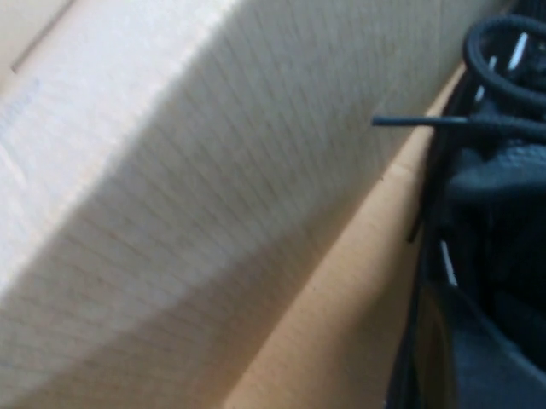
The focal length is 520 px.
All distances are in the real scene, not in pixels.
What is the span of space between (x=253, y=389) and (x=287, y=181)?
0.08 metres

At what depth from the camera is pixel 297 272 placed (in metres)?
0.17

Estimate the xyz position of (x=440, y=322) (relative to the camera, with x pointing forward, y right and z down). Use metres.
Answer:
(0.090, 0.029, 0.018)

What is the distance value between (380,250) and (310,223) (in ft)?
0.12

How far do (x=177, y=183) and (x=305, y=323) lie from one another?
0.10 meters

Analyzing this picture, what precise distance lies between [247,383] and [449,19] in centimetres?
13.6

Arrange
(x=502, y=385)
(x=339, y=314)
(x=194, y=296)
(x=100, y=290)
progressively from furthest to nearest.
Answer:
1. (x=339, y=314)
2. (x=194, y=296)
3. (x=100, y=290)
4. (x=502, y=385)

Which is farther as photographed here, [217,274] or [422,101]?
[422,101]

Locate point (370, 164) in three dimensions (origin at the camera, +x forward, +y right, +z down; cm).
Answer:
(17.4, 3.4, -1.8)

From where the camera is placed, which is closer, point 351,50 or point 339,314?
point 351,50

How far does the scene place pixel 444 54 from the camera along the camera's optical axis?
0.18m

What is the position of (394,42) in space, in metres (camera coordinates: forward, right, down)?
(0.140, 0.033, -0.047)

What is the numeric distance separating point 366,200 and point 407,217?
0.02 meters

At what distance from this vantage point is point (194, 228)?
0.354 ft

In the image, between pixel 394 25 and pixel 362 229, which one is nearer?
pixel 394 25

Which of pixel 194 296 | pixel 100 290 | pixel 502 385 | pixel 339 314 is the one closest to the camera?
pixel 502 385

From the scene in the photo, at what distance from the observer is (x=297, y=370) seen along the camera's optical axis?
17.7 centimetres

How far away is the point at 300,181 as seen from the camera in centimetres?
13.7

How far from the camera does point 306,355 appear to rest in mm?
177

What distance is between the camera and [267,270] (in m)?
0.15

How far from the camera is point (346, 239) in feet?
0.61

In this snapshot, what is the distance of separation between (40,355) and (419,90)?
0.14 meters

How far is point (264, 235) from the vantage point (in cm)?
13.6
